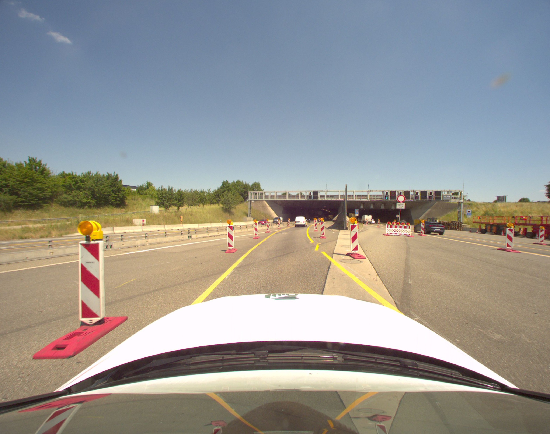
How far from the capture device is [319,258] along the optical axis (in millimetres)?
7656

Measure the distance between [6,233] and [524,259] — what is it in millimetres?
37129

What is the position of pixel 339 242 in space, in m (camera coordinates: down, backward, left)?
(1.63, -12.66, -3.73)

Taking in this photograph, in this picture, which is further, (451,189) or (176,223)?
(451,189)

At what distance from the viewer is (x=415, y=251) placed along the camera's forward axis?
1002 cm

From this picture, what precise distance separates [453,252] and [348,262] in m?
6.87

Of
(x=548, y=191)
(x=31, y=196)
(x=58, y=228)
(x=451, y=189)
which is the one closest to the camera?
(x=58, y=228)

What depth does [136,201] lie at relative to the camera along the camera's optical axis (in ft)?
178

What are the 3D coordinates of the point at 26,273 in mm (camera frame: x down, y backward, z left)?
(1712, -6157, 7546)

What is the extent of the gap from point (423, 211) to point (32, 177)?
303ft

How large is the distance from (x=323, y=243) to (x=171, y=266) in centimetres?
840

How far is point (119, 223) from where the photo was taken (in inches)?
1154

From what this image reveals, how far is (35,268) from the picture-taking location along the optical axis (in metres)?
6.79

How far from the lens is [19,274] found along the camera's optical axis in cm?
604

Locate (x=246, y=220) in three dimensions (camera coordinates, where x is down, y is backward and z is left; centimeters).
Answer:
(130, -5633, 896)

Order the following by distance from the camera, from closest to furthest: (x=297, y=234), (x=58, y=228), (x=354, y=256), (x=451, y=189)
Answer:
(x=354, y=256)
(x=297, y=234)
(x=58, y=228)
(x=451, y=189)

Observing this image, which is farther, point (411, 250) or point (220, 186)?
point (220, 186)

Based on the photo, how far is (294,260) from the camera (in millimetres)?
7318

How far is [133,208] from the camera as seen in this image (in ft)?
166

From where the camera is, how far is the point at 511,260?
853cm

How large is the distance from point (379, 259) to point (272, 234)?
43.9ft

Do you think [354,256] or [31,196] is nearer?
[354,256]

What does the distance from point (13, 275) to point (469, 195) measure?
67.0m
